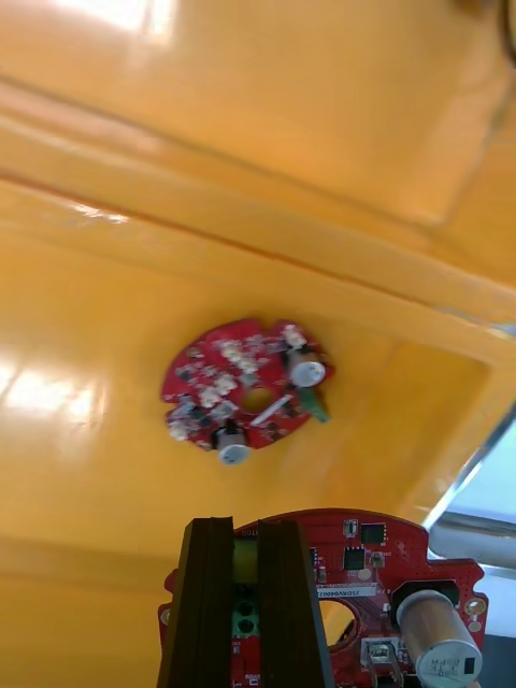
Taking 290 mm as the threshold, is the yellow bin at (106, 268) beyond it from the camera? no
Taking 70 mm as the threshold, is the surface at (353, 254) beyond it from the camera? yes
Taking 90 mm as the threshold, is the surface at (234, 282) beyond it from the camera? yes
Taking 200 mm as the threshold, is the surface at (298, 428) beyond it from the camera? yes
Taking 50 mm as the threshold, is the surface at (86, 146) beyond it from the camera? yes
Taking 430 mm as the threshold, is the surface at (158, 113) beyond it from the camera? no
